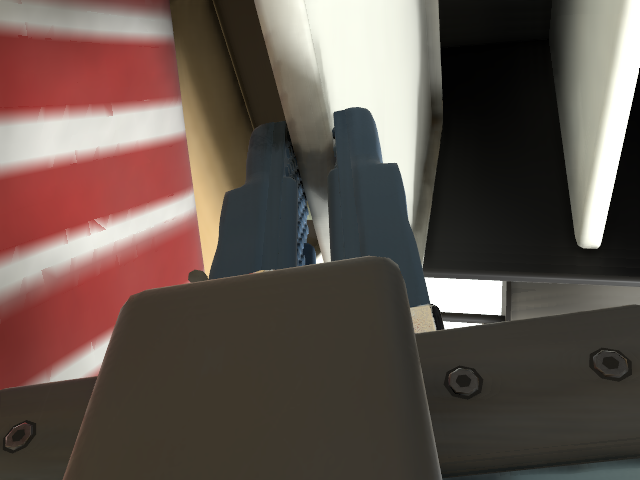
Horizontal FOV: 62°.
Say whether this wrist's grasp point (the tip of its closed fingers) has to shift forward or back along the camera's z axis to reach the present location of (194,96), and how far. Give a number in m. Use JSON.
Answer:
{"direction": "forward", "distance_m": 0.080}

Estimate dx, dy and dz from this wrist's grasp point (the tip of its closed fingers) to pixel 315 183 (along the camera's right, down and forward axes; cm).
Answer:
(-0.1, 0.9, -1.0)

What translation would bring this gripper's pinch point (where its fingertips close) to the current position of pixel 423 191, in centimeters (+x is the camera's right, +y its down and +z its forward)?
(7.4, -1.0, 22.4)

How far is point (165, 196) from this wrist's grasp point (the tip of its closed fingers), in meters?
0.071

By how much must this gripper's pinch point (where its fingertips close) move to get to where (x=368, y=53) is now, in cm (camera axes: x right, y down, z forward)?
(2.0, -5.0, 5.8)

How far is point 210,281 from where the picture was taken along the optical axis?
59 mm

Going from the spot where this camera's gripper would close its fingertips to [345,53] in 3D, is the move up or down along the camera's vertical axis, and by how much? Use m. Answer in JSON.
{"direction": "up", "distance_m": 0.039}

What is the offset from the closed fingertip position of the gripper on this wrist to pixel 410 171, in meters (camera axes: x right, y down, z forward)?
(0.057, -0.018, 0.178)

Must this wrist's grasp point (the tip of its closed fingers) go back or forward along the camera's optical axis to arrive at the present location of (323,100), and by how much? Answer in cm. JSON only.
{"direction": "back", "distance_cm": 2.8}

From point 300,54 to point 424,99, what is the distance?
291mm

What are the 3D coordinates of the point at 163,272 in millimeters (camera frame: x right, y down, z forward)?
(-58, 12, 198)

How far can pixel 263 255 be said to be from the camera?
4.26 inches

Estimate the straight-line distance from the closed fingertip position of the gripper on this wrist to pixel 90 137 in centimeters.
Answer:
7.1

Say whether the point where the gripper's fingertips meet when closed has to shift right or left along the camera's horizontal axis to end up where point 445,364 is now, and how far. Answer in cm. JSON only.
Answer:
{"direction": "right", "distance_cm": 1.7}

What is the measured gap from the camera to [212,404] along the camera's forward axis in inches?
1.84

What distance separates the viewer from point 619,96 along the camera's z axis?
0.807 ft

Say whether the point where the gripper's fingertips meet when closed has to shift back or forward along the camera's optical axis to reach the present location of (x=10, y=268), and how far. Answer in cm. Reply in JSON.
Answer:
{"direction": "back", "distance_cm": 1.8}

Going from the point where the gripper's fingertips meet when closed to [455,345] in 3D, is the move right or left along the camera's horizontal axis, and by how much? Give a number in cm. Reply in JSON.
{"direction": "right", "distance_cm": 1.8}

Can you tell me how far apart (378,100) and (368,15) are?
0.119 feet
